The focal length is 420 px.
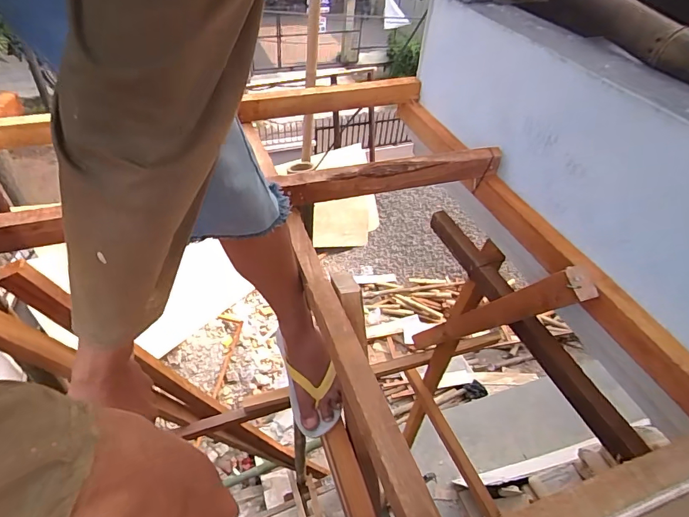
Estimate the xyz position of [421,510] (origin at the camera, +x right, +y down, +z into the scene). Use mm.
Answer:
(81, 269, 448)

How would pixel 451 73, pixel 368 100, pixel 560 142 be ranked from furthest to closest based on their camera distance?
pixel 368 100
pixel 451 73
pixel 560 142

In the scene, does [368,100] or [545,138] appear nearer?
[545,138]

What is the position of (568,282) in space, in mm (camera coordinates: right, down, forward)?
(376, 41, 721)

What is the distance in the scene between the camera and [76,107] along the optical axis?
0.254 metres

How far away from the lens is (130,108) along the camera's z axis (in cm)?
24.8

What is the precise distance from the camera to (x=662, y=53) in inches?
26.76

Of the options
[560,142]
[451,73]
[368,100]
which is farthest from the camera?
[368,100]

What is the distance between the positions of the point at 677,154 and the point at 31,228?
936 mm

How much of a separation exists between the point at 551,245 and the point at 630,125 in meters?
0.245

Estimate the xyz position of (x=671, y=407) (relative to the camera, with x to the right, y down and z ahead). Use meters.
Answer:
(0.494, 0.226, 0.655)

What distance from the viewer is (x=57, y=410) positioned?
0.162 m

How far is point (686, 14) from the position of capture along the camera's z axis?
573 millimetres

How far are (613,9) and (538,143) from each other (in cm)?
27.5

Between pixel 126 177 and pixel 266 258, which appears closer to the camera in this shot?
pixel 126 177

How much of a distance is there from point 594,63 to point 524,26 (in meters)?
0.227

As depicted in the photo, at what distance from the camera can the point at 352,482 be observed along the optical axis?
0.688 m

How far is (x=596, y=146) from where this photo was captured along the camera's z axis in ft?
2.216

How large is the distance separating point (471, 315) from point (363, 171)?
59.1cm

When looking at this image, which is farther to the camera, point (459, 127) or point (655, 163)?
point (459, 127)

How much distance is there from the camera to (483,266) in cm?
107.6

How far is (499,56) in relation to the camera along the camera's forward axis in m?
0.855

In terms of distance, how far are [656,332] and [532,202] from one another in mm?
327
